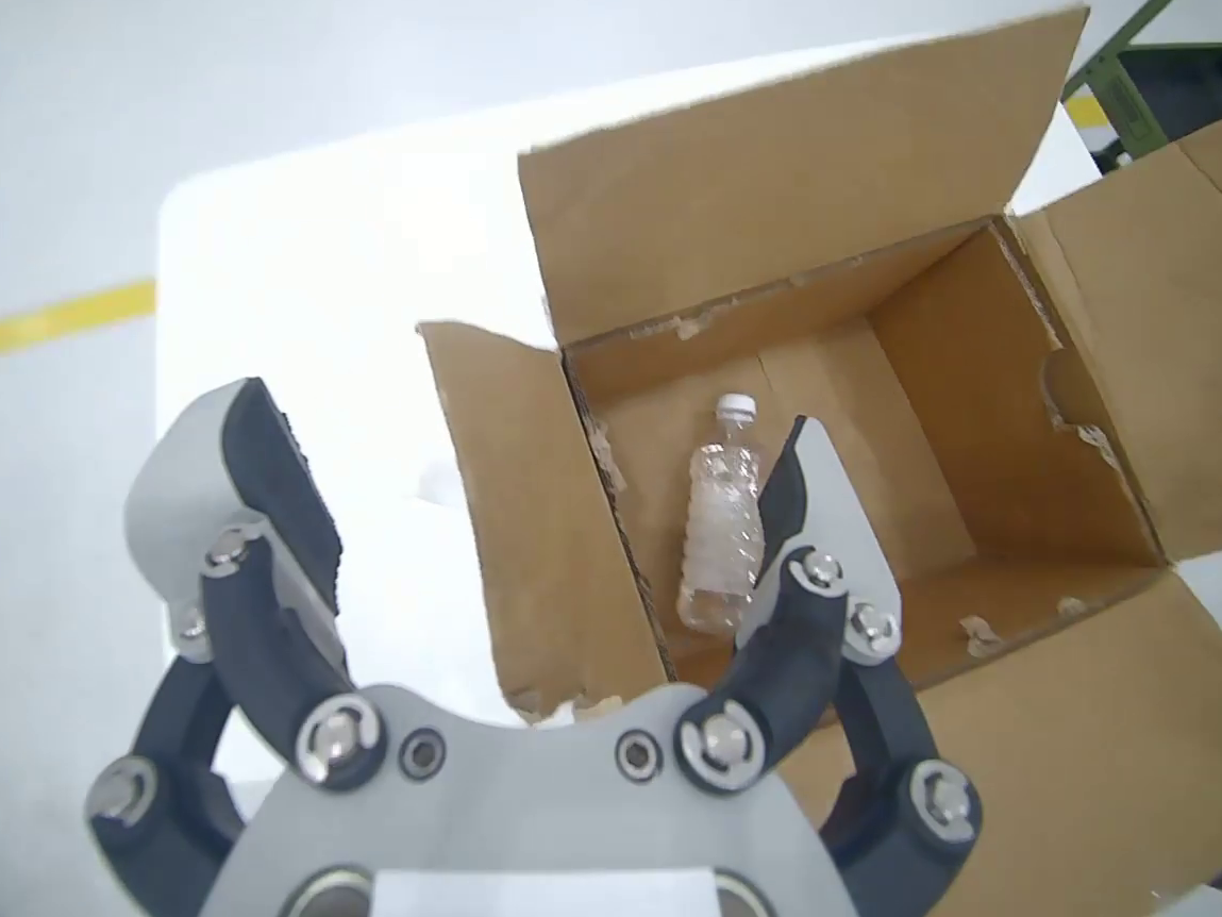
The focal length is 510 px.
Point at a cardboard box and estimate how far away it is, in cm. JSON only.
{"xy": [1024, 397], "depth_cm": 32.5}
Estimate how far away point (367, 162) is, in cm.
53.0
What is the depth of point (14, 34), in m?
1.45
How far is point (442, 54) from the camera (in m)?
1.33
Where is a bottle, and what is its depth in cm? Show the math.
Pixel: (721, 556)
Endpoints: (714, 633), (736, 394)
Span in the image = √((736 − 714)² + (633 − 394)²) = 240 px
Real span ≈ 18.5 cm
Distance from the camera = focal length × real span / span in the image = 510 × 18.5 / 240 = 39.3 cm
